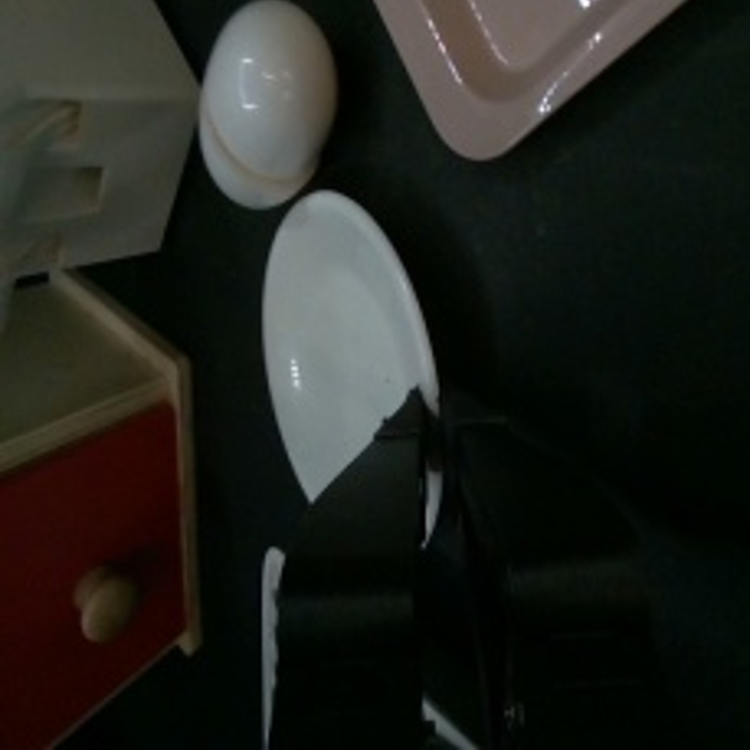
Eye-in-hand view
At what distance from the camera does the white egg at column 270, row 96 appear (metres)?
Approx. 0.14 metres
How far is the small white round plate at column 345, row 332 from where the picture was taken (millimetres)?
Approx. 171 millimetres
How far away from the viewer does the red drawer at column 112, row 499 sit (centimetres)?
Approx. 24 centimetres
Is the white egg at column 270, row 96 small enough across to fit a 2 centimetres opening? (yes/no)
No
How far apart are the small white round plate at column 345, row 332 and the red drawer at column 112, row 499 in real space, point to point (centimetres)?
Approx. 14 centimetres
